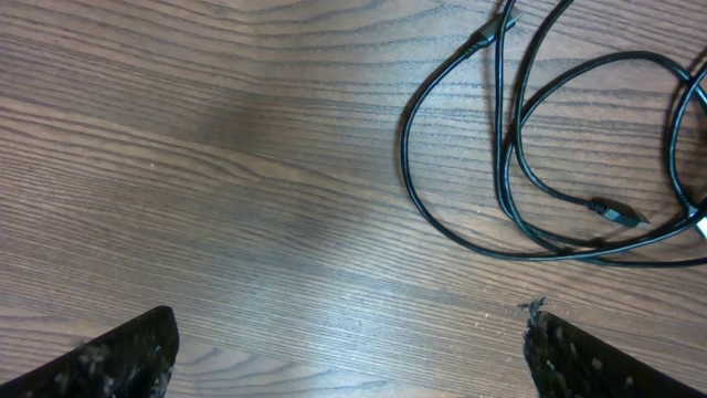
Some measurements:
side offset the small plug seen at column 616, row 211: 19.2 centimeters right
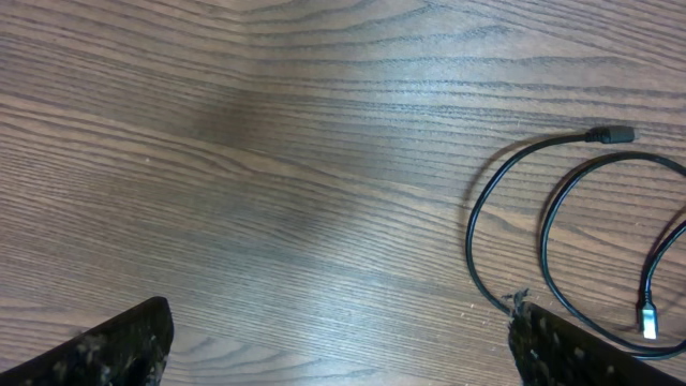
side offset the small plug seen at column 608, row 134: 18.8 centimeters right
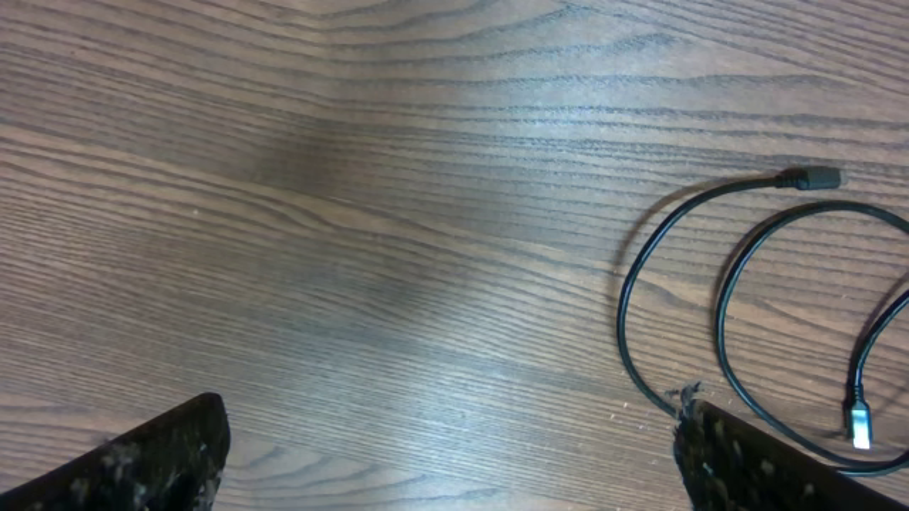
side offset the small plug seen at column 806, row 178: 18.8 centimeters right
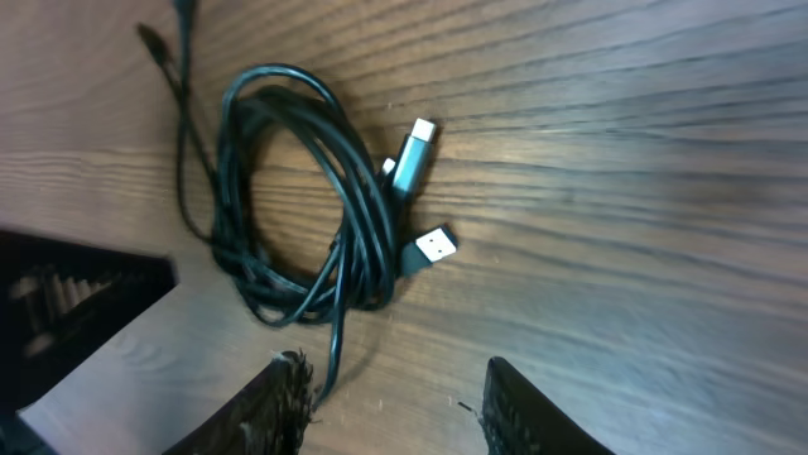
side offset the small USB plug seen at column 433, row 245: 1.3 centimeters right
